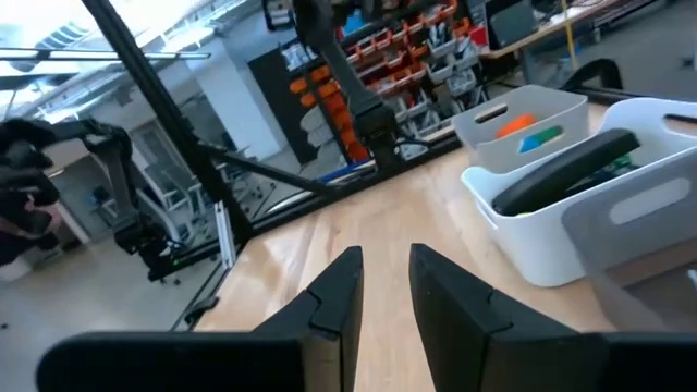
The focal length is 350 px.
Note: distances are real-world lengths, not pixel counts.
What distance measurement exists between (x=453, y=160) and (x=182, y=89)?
4.73 m

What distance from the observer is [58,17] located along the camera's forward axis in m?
3.32

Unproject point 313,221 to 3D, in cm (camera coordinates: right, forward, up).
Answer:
(-7.5, 71.9, -4.8)

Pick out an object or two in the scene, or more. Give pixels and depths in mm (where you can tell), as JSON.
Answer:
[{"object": "tape", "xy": [516, 125]}, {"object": "pale bin", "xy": [491, 147], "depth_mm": 436}]

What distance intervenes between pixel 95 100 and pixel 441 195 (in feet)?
16.76

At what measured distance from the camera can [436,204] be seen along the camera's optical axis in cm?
54.3

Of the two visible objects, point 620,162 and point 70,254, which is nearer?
point 620,162

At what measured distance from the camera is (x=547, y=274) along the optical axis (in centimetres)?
29.7

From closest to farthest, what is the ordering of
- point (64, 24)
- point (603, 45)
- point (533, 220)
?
1. point (533, 220)
2. point (64, 24)
3. point (603, 45)

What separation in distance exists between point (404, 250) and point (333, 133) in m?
2.42

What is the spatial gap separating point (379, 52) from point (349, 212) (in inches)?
73.64

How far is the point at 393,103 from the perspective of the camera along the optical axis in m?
2.34

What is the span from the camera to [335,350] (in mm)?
52

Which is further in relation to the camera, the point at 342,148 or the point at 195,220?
the point at 195,220

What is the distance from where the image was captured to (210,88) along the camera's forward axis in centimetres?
463.8

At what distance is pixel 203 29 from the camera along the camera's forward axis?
4.42m

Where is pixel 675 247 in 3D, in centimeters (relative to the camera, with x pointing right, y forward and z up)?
(26.1, 27.9, -4.0)

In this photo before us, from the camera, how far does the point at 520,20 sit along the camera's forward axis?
2.01m
